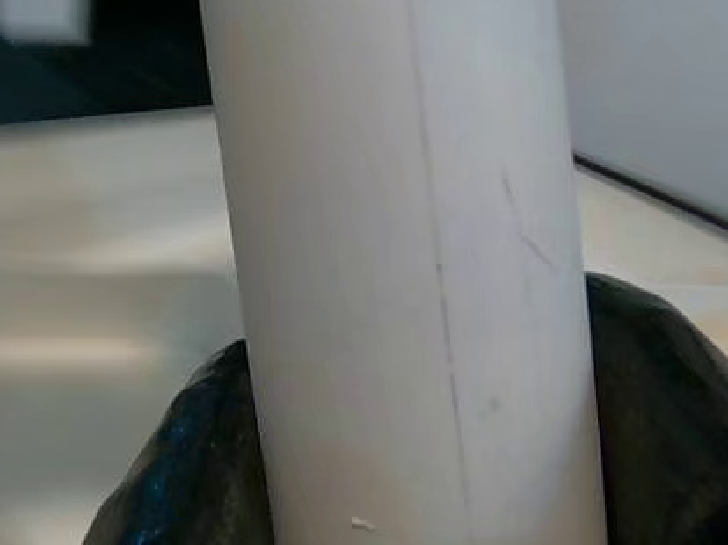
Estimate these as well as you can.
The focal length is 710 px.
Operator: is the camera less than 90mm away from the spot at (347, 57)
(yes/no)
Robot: Yes
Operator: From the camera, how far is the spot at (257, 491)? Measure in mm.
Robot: 70mm
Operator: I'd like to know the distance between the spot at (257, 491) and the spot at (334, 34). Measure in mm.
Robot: 44mm
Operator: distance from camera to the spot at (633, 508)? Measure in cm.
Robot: 6.7cm
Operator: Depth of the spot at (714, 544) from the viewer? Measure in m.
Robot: 0.059m
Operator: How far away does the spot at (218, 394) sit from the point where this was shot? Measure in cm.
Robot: 7.1cm
